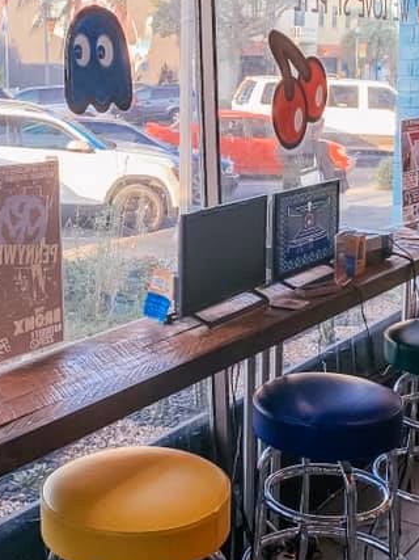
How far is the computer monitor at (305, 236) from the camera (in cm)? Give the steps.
Endpoints: (338, 181), (273, 278)
Real size ≈ 33.4 cm
Size in pixels = √((338 - 273)² + (278 - 181)²) = 117 px
Focal length ≈ 930 px
Distance from the camera = focal length · real size / size in pixels = 930 · 33.4 / 117 = 265.5 cm
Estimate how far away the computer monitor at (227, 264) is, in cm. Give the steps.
Endpoints: (265, 196), (181, 317)
Real size ≈ 37.2 cm
Size in pixels = √((265 - 181)² + (317 - 196)²) = 147 px
Distance from the camera = focal length · real size / size in pixels = 930 · 37.2 / 147 = 235.3 cm
